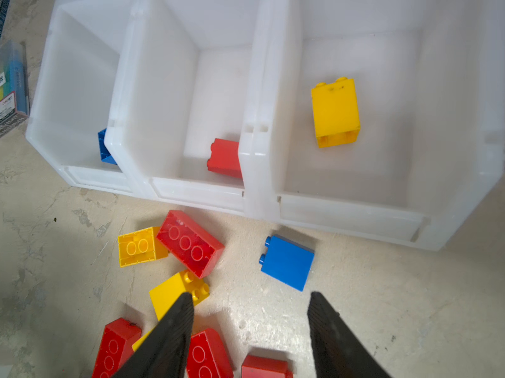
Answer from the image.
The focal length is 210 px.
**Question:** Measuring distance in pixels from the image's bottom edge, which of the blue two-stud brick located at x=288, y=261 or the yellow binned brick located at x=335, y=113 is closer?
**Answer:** the blue two-stud brick

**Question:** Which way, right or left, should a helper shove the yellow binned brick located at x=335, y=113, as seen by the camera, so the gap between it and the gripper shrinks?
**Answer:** left

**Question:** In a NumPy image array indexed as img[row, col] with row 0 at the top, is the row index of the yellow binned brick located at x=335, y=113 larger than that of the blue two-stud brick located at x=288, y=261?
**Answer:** no

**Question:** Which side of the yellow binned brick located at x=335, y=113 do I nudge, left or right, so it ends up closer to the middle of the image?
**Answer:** right

